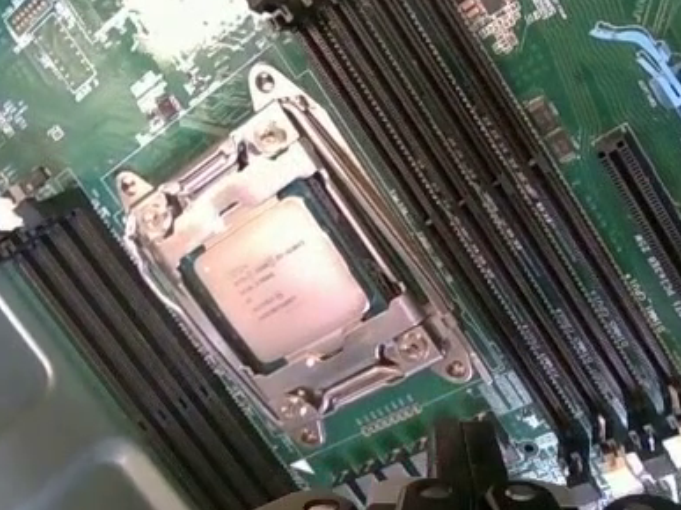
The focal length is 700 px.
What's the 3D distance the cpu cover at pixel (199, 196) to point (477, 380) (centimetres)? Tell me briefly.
Around 9.3 cm.
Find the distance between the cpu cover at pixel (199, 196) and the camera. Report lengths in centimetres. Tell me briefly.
Around 19.6 cm.
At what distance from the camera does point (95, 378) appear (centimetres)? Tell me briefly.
Close to 24.4 cm.
